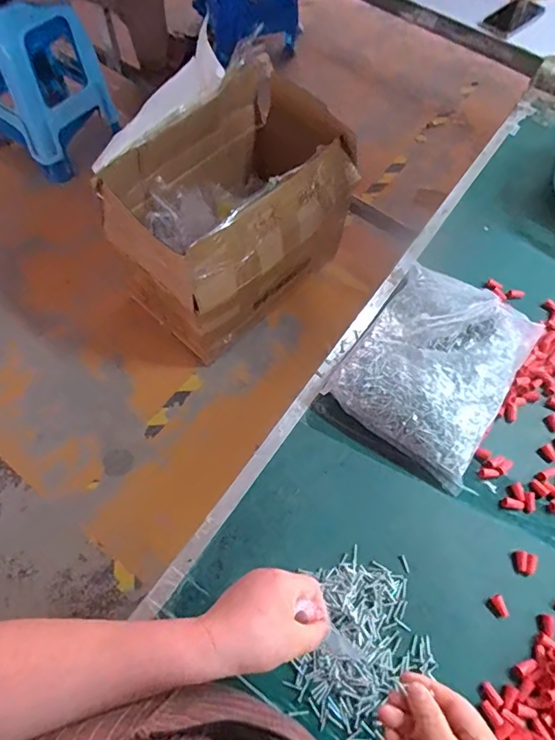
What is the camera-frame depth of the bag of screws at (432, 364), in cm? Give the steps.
Edges: (486, 289), (387, 444)
Physical span across the view ~ 24.1 cm
Span in pixels = sqrt((486 - 387)**2 + (444 - 289)**2) = 184 px
Focal length ~ 480 px
Depth = focal length * physical span / span in pixels = 480 * 24.1 / 184 = 62.9 cm
